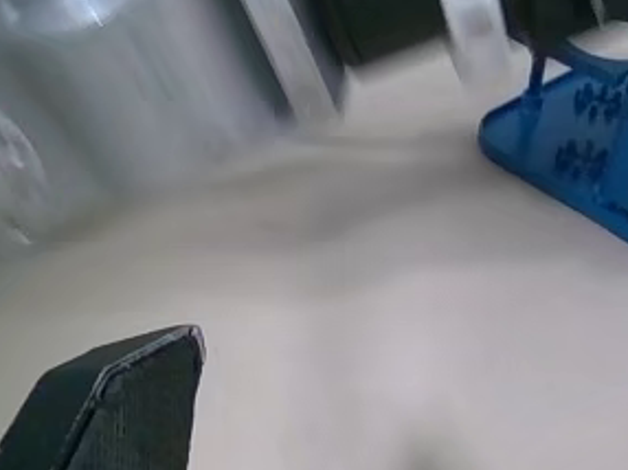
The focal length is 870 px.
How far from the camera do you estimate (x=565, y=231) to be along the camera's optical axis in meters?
0.24

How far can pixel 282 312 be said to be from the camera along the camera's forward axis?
0.21m

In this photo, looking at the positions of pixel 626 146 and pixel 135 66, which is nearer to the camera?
pixel 135 66

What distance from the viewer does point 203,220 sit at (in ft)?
0.80

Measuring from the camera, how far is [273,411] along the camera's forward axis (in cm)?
19.1

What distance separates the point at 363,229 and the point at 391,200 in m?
0.02

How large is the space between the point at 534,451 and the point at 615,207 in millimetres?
89

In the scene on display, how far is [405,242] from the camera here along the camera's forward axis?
237 mm

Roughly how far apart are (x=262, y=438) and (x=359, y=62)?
81 mm

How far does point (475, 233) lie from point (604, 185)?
3.9 centimetres

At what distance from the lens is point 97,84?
162mm

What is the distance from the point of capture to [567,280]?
8.87 inches

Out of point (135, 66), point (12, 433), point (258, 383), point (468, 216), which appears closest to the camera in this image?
point (12, 433)

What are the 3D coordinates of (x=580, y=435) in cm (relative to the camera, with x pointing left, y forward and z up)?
(-5.9, 18.5, -4.4)

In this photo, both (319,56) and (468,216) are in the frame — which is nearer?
(319,56)

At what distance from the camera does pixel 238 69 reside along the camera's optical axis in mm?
172

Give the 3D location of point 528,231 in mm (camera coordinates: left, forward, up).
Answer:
(-60, 241, 1)

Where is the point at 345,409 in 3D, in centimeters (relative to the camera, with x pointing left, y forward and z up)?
(-0.7, 19.2, -3.9)

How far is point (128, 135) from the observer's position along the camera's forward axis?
17.3 cm

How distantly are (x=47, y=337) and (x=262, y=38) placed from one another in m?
0.09

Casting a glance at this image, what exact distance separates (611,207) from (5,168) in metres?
0.16

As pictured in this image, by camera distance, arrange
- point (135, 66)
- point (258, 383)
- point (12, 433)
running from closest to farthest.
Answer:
point (12, 433)
point (135, 66)
point (258, 383)
